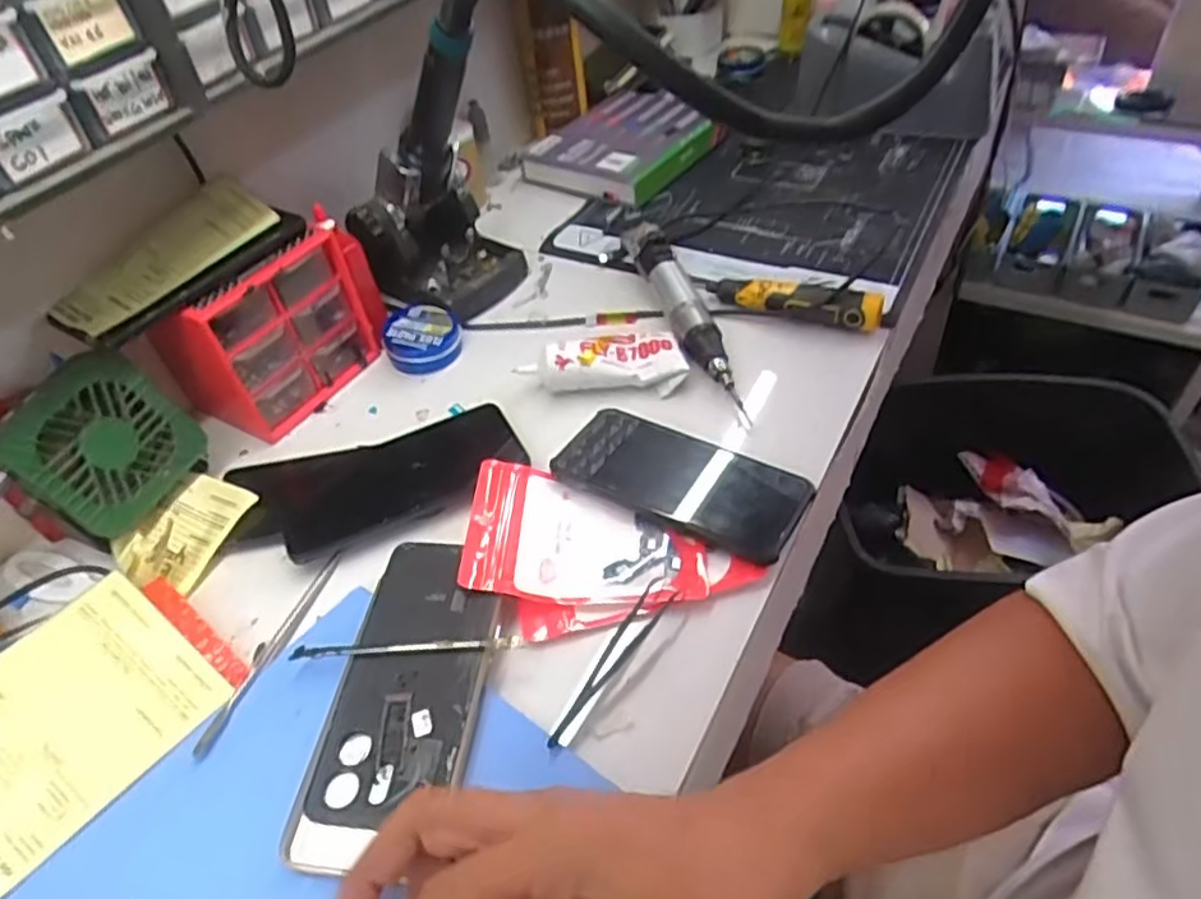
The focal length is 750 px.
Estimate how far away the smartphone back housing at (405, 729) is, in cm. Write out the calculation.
Edges: (459, 545), (337, 877)
True size across the line of sight ≈ 19.4 cm
Size in the image = √((459 - 337)² + (877 - 545)²) = 354 px
Distance from the camera = focal length · true size / size in the image = 750 · 19.4 / 354 = 41.1 cm
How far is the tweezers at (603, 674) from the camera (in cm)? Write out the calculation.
Edges: (673, 592), (556, 748)
True size across the line of sight ≈ 10.7 cm
Size in the image = √((673 - 556)² + (748 - 592)²) = 195 px
Distance from the camera = focal length · true size / size in the image = 750 · 10.7 / 195 = 41.2 cm
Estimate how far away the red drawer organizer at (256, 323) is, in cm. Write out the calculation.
Edges: (184, 393), (373, 276)
True size across the line of sight ≈ 17.6 cm
Size in the image = √((373 - 184)² + (393 - 276)²) = 222 px
Distance from the camera = focal length · true size / size in the image = 750 · 17.6 / 222 = 59.5 cm
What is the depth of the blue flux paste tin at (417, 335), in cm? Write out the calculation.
Edges: (382, 339), (462, 339)
True size across the line of sight ≈ 6.9 cm
Size in the image = 462 - 382 = 80 px
Distance from the camera = focal length · true size / size in the image = 750 · 6.9 / 80 = 64.7 cm
